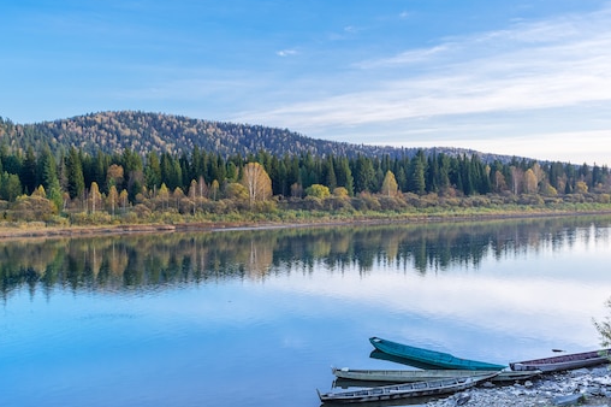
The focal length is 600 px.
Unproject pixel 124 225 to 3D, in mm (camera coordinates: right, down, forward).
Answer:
(-23671, 2912, 79428)

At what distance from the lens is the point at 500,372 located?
62.8ft

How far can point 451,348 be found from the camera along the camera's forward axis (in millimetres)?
23643

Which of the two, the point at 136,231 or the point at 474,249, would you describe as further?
the point at 136,231

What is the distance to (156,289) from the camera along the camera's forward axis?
38671 mm

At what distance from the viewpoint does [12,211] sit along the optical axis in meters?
78.8

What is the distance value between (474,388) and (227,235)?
56855mm

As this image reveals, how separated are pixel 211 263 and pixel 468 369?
32.6 m

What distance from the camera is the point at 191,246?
62.1 m

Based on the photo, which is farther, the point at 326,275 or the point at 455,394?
the point at 326,275

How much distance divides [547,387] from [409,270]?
26.1 meters

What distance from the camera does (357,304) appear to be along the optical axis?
3308 centimetres

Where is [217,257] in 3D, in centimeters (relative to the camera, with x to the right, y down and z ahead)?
(-783, 475, 5365)

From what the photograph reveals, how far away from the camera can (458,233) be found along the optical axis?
2892 inches

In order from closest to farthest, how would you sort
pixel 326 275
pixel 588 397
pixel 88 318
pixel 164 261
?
pixel 588 397
pixel 88 318
pixel 326 275
pixel 164 261

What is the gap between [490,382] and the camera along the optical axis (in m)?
19.0

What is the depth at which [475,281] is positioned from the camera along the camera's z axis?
1530 inches

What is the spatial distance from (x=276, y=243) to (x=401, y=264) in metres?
19.8

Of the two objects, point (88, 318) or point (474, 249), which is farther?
point (474, 249)

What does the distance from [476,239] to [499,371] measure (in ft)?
156

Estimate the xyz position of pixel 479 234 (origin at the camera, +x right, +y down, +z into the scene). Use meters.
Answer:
(20.71, 3.66, 71.03)

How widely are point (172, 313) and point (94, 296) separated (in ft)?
25.2

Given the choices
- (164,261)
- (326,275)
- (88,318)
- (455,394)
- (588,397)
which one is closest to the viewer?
(588,397)
